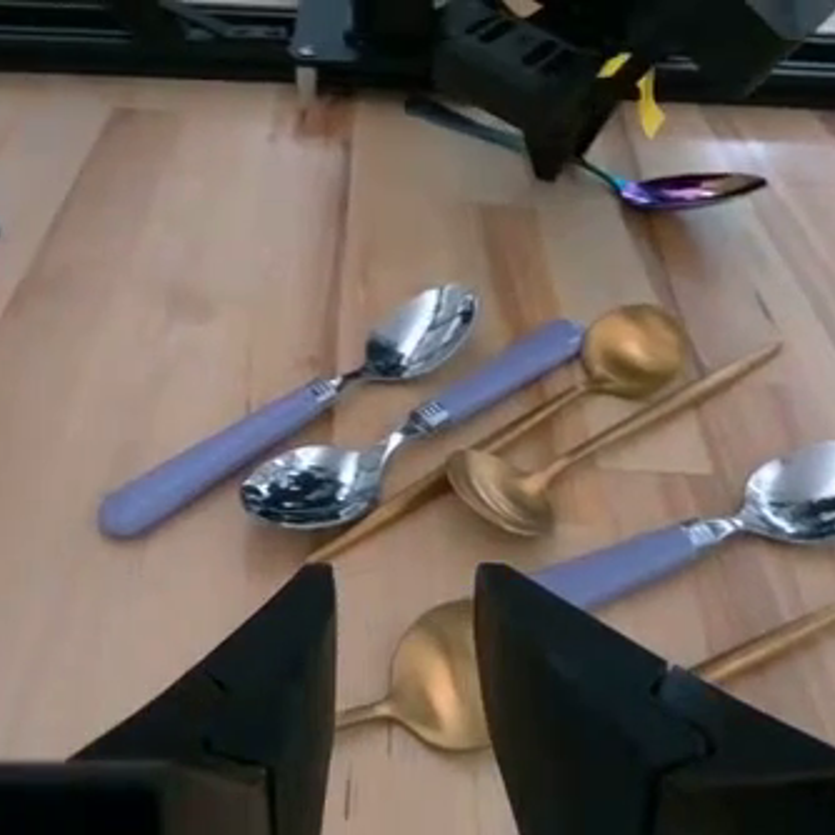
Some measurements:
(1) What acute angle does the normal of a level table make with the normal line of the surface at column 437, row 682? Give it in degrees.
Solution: 32
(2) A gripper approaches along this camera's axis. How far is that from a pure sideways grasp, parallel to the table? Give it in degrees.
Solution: 44
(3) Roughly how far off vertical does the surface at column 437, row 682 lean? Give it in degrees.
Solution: 58
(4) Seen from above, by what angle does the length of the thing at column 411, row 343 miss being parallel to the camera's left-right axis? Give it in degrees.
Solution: 46
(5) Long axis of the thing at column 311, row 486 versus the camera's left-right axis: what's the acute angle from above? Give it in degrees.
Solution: 42
